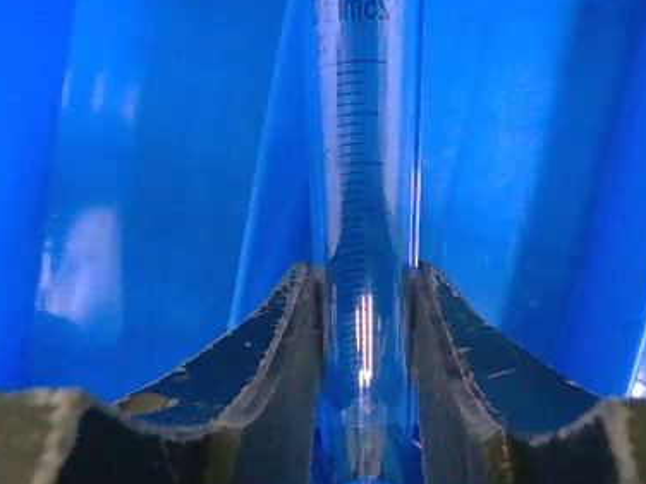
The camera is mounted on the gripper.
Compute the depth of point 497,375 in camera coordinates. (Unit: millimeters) 85 mm
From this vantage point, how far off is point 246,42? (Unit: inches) 7.7 in
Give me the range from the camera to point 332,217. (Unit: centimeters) 11.5 cm
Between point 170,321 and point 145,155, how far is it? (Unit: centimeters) 5.3 cm
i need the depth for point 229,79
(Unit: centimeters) 19.9 cm
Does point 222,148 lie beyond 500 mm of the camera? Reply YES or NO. NO
